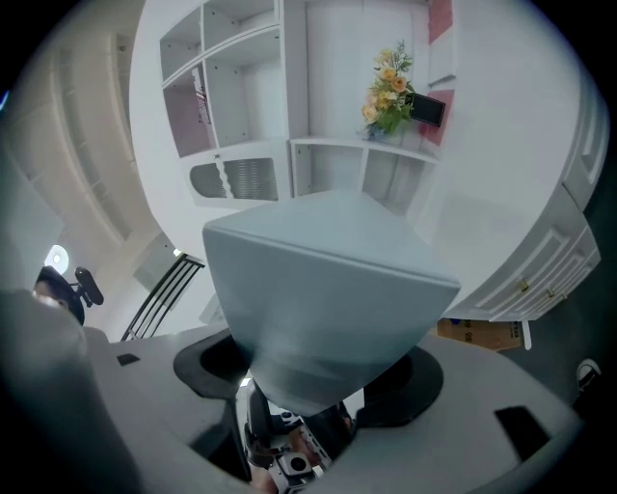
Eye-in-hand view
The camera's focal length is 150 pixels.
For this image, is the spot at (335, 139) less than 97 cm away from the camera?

yep

